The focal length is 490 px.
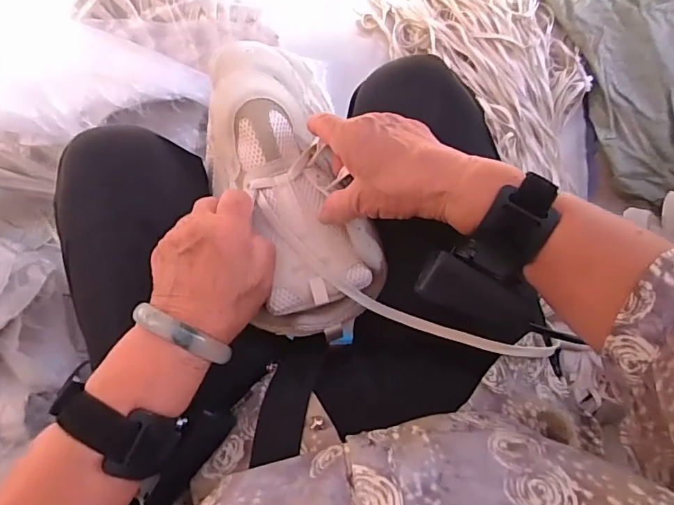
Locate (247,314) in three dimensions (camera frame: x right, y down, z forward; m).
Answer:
(-0.058, 0.041, 0.322)

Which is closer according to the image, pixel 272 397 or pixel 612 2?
pixel 272 397

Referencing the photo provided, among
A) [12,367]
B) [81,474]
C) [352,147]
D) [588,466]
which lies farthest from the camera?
[12,367]

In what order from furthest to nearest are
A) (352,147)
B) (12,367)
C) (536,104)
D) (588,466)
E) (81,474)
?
(536,104) > (12,367) > (352,147) > (81,474) > (588,466)

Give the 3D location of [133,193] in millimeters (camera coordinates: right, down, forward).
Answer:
(-151, -44, 369)

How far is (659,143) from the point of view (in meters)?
0.897

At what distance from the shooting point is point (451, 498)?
8.79 inches

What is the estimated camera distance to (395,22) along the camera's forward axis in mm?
882

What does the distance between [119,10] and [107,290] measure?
1.895 ft

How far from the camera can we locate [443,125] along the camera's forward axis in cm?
37.5

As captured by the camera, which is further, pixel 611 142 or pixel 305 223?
pixel 611 142

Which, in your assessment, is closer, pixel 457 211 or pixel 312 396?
pixel 457 211

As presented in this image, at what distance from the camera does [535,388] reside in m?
0.369

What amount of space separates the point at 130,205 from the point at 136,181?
0.019 meters

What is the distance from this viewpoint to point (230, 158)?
1.316 feet

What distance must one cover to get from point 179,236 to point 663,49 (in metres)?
1.011

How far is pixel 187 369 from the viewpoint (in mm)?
297

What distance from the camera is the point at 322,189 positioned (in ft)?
1.268

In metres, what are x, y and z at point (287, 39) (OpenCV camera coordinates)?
(-0.089, -0.389, 0.895)

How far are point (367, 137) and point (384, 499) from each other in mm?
211

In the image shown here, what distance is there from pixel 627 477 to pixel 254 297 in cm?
22.6

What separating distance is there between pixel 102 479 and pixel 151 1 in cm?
69.9

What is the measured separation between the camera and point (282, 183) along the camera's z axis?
0.385 m
